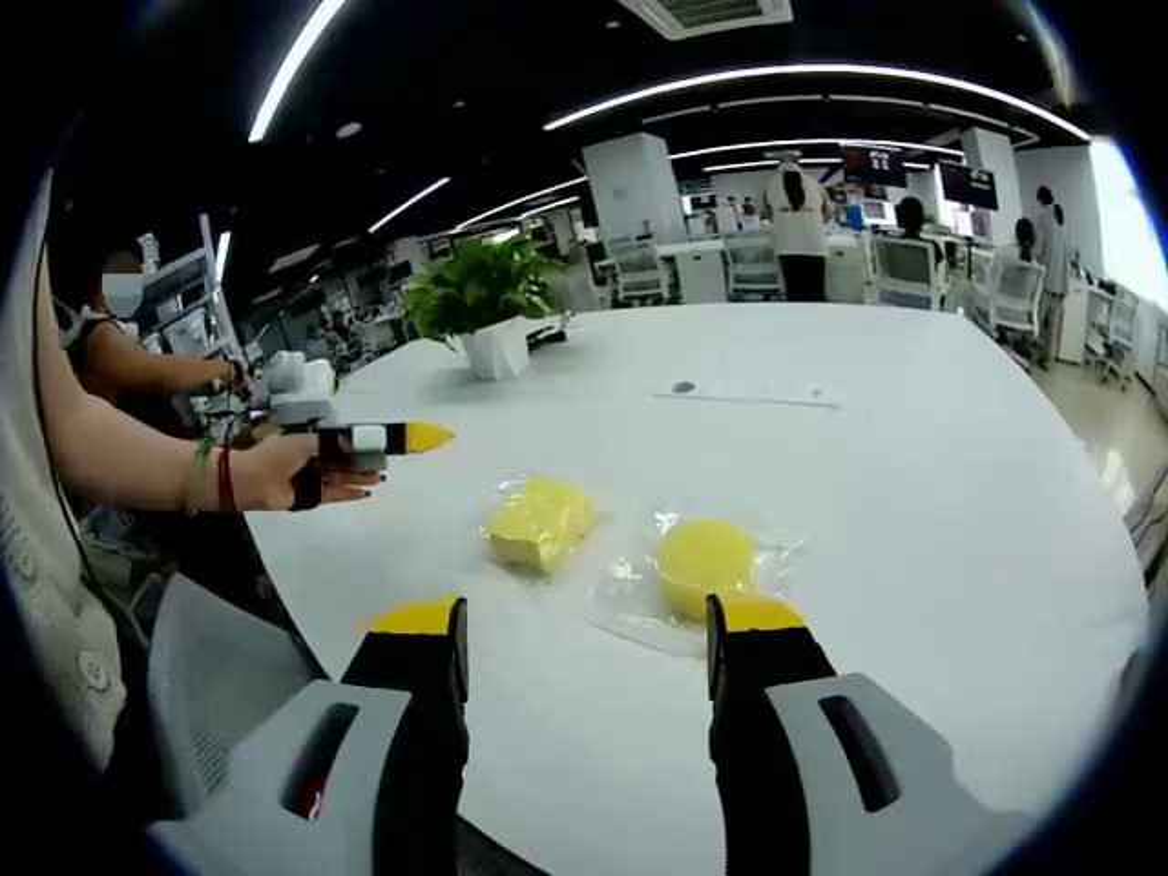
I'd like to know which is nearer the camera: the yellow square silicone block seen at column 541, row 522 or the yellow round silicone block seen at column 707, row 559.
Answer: yellow round silicone block
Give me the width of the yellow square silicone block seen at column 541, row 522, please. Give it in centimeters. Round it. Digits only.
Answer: 9
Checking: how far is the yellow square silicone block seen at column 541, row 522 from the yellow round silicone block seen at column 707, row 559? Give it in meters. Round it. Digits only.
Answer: 0.15
